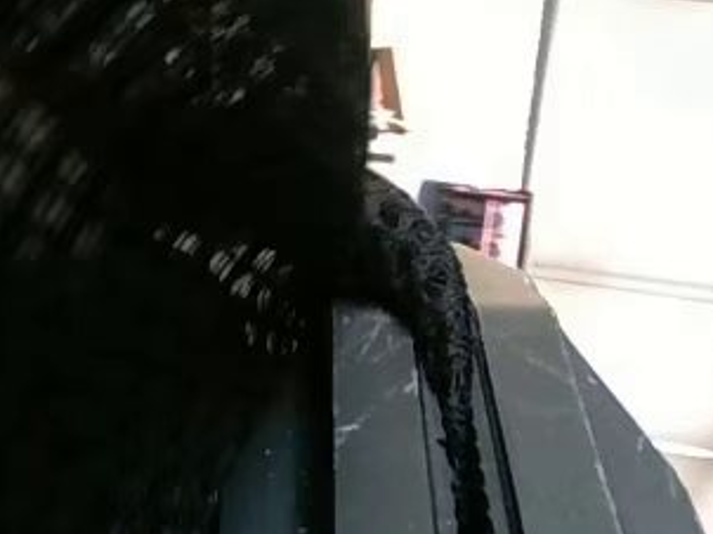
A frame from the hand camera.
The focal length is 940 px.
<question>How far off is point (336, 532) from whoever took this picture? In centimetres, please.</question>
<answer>Somewhere near 6.0 cm.</answer>
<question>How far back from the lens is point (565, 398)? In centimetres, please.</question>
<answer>It's roughly 6.9 cm from the lens.</answer>
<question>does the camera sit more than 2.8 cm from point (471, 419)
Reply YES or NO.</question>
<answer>YES.</answer>
